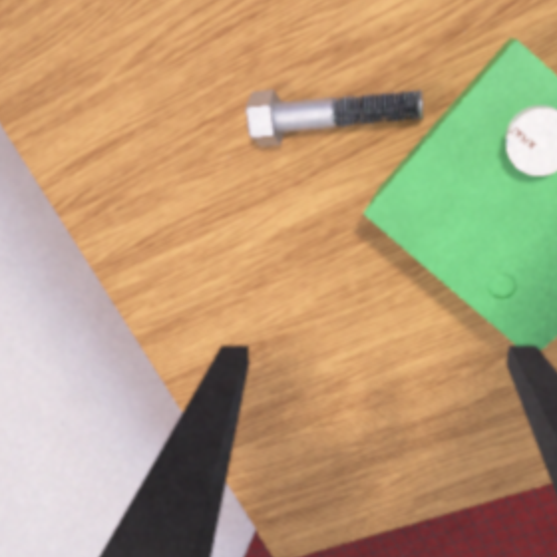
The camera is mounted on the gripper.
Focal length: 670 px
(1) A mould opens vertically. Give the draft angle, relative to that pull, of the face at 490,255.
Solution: about 90°
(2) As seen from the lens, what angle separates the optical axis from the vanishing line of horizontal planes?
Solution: about 64°
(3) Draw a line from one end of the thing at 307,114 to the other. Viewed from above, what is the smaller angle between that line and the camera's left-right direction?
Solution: about 8°
